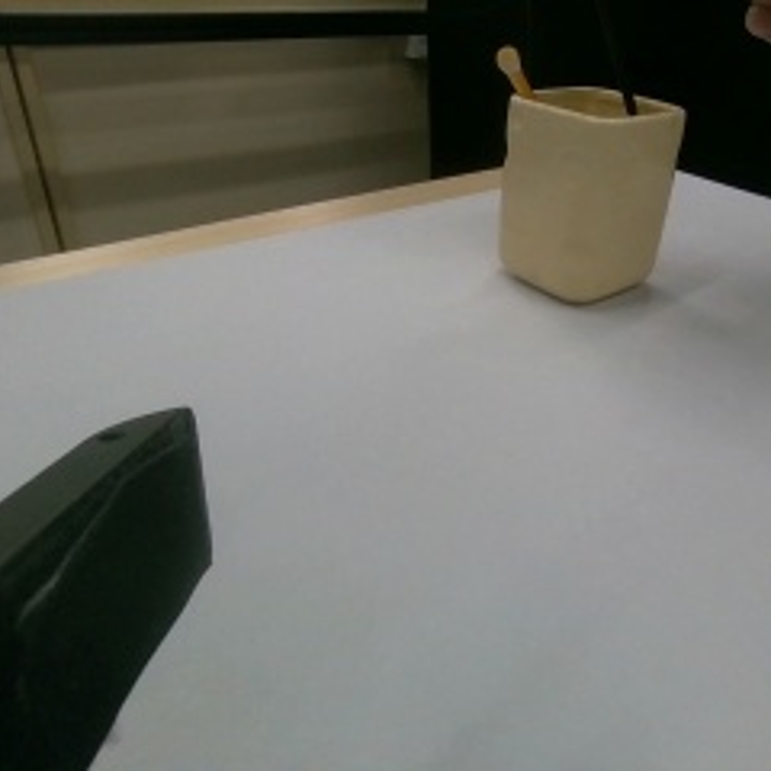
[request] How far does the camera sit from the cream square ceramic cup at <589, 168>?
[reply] 37.3 cm
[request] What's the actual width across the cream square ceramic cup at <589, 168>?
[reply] 10.0 cm
